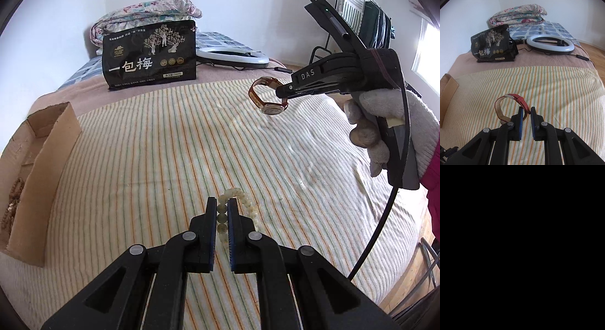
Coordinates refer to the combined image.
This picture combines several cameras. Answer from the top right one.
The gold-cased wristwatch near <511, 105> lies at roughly 18.8 centimeters from the camera.
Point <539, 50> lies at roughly 30.8 centimeters from the camera.
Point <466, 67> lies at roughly 37.4 centimeters from the camera.
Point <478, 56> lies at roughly 33.3 centimeters from the camera.
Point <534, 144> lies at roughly 12.4 centimeters from the camera.
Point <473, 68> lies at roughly 34.6 centimeters from the camera.
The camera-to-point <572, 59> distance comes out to 26.7 centimeters.
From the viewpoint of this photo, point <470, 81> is 28.0 centimeters away.
